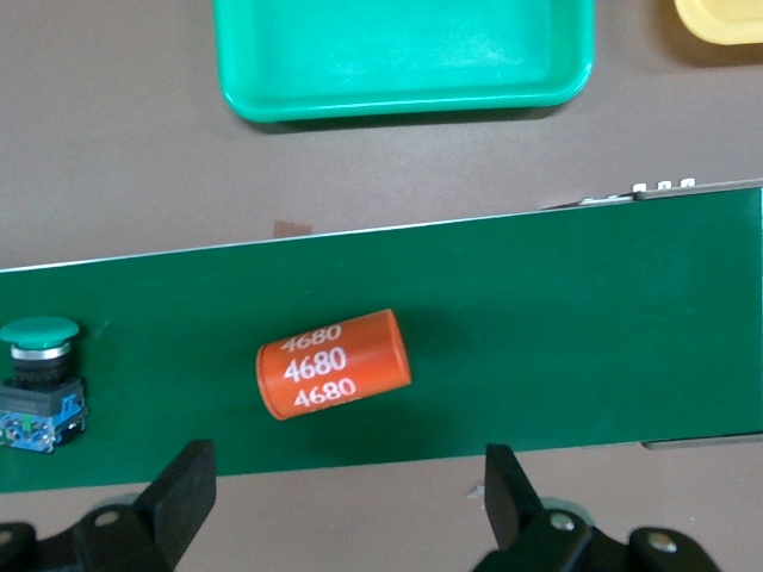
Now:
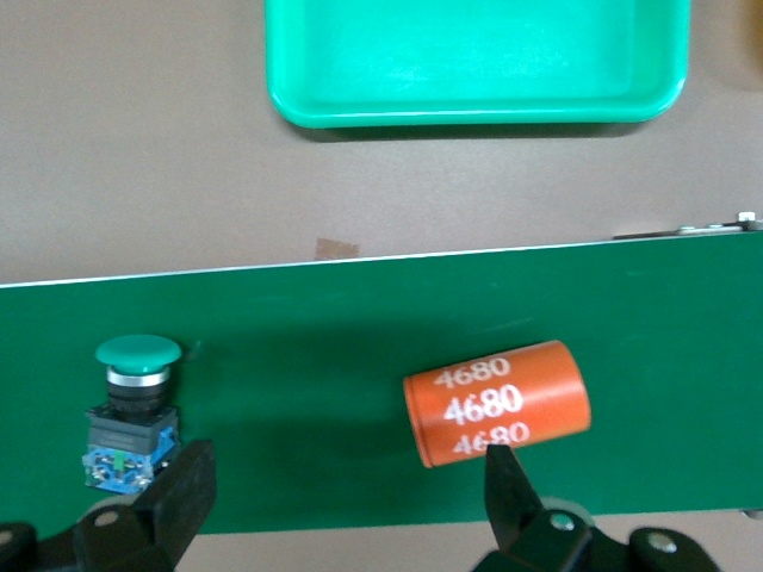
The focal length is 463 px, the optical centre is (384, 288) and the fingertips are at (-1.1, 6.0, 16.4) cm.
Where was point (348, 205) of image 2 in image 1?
[301, 190]
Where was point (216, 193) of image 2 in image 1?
[181, 184]
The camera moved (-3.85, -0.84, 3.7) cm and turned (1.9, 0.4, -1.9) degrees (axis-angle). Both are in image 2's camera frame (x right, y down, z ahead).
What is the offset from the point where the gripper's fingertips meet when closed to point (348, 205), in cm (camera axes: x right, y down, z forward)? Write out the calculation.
Same point in image 1: (301, 190)
Lens distortion: small
Corrected for the turn = (301, 190) rotated by (-1.9, -0.4, 1.9) degrees = (301, 203)
Shift in x = 301 - 348 = -47 px
Pixels from centre = 301 - 384 = -83 px
Depth = (focal length * move right - pixels from centre * move ahead) / shift = (463 * (-3.85) - (-83) * 3.7) / (-47) = (-1782.55 - (-307.1)) / (-47) = -1475.45 / (-47) = 31.4 cm
Right of the camera = (x - centre x) * depth / focal length = (348 - 384) * 31.4 / 463 = -2.4 cm
Down from the camera = (y - centre y) * depth / focal length = (205 - 288) * 31.4 / 463 = -5.6 cm
From the fingertips = (right, down, depth) - fingertips = (-2.4, -5.6, 31.4) - (-1.1, 6.0, 16.4) = (-1.3, -11.6, 15.0) cm
Is that point where the fingertips would close? no
